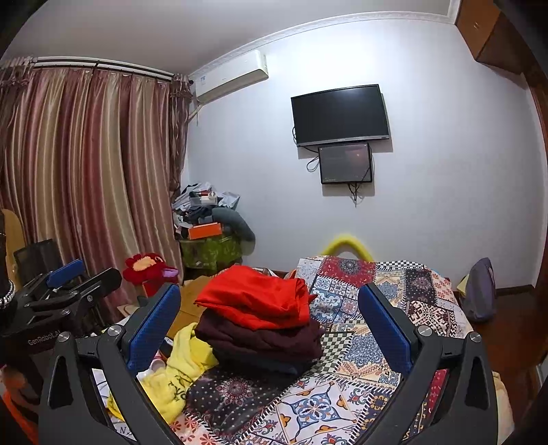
1. Is the spot at 297,233 out past 10 ft from the camera?
No
2. Need depth of the spot at 100,249 from the camera. Roughly is fine.
4 ft
3. Find the real distance, not the image one, between the spot at 336,190 and the spot at 159,245. Roughly is fine.
5 ft
4. Report the depth value at the spot at 315,112. Roughly is fine.
5 ft
